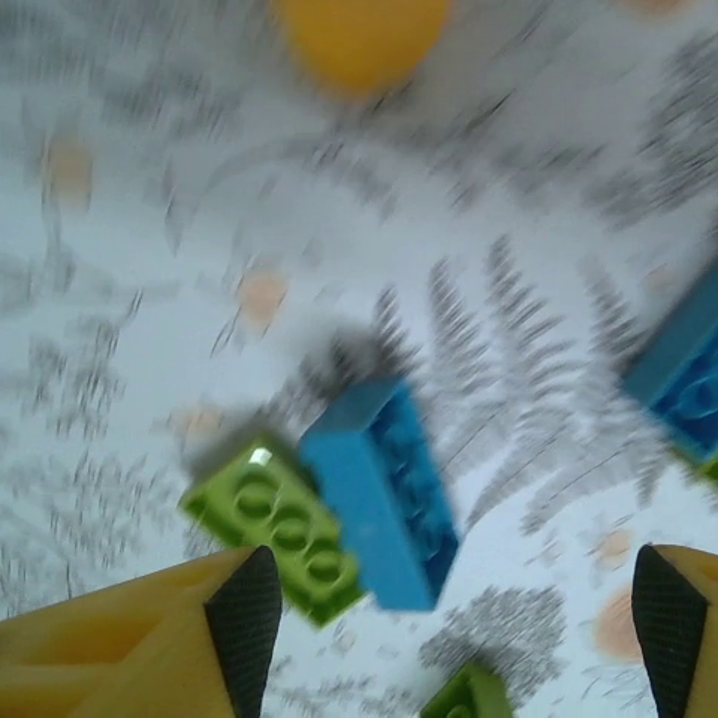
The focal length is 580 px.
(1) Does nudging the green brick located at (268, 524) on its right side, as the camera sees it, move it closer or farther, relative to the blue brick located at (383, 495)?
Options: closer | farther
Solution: farther
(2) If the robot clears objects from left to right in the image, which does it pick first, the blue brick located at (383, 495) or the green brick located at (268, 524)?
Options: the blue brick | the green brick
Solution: the green brick
